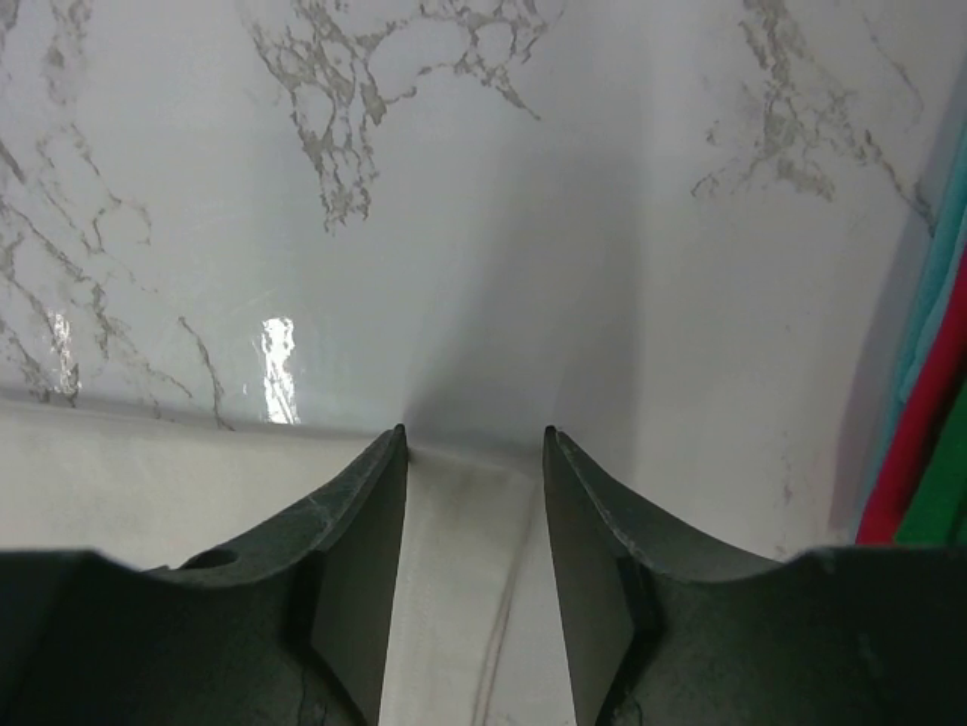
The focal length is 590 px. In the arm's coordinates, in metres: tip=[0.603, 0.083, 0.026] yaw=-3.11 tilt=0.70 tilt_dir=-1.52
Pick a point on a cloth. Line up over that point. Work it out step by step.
Cloth: at (934, 515)
Going straight down, the gripper lands at: (473, 439)
Error right in the picture ≈ 0.099 m
Error up in the picture ≈ -0.007 m
Picture right, in the arm's axes = (cos(yaw), sin(yaw)) = (cos(-3.11), sin(-3.11)) = (-1.000, -0.032)
Picture up, in the arm's axes = (-sin(yaw), cos(yaw)) = (0.032, -1.000)
Move = error right · picture right + error up · picture up = 0.099 · (-1.000, -0.032) + (-0.007) · (0.032, -1.000) = (-0.099, 0.004) m
Target = tip + move = (0.603, 0.083) + (-0.099, 0.004) = (0.504, 0.087) m
Distance to move = √((-0.099)² + 0.004²) = 0.099 m
Already lined up (within 0.02 m)? 0.099 ≥ 0.02, so no
